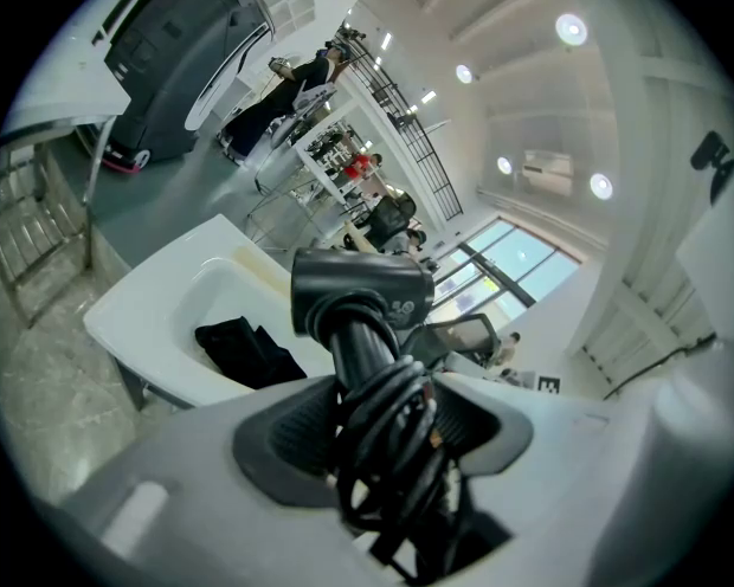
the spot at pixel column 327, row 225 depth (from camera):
2.90 meters
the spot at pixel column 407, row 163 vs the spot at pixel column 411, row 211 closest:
the spot at pixel column 411, row 211
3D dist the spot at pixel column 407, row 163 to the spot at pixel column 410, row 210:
4.54 meters
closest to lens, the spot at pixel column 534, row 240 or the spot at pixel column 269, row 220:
the spot at pixel column 269, row 220
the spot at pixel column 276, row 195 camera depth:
1.90 meters
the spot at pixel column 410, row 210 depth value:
1.64 meters
